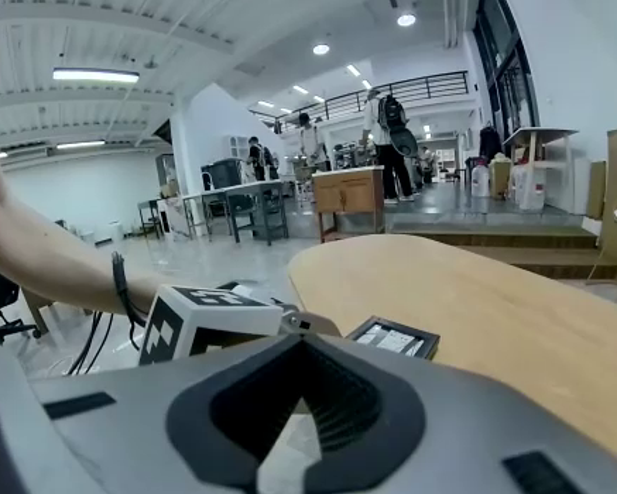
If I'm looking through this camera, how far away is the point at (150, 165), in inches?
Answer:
181 inches.
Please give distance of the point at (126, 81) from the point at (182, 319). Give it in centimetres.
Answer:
368 centimetres.
